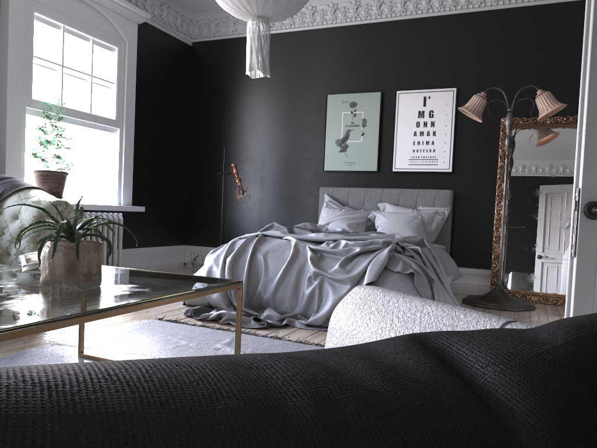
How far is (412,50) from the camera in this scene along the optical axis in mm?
6753

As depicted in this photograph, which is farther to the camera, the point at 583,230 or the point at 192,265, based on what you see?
the point at 192,265

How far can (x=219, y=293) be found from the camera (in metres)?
4.44

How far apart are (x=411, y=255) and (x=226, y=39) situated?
5.18 meters

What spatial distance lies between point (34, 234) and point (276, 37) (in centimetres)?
497

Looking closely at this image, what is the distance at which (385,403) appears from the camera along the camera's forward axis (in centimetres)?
32

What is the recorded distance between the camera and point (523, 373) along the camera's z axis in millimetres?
370

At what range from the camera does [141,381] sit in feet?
0.93

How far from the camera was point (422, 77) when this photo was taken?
6705 millimetres

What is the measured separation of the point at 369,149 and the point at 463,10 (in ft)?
6.71

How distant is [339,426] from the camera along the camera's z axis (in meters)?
0.29

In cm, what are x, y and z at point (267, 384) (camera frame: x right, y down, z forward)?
(-2, 9, 32)

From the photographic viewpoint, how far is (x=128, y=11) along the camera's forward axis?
6551 millimetres

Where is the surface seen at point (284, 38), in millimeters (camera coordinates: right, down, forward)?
(-207, -2831, 7488)

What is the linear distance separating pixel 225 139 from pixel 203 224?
1375mm

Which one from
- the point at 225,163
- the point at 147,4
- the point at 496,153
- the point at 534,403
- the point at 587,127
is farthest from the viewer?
the point at 225,163

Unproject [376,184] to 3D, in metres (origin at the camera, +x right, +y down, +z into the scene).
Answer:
(1.06, -0.67, 6.98)

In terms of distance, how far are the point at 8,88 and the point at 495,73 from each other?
5.48 meters

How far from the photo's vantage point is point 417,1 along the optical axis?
6668 mm

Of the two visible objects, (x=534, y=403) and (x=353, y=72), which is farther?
(x=353, y=72)

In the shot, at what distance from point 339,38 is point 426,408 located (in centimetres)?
740

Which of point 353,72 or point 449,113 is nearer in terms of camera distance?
point 449,113

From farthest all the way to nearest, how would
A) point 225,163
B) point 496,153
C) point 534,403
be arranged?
point 225,163 > point 496,153 > point 534,403
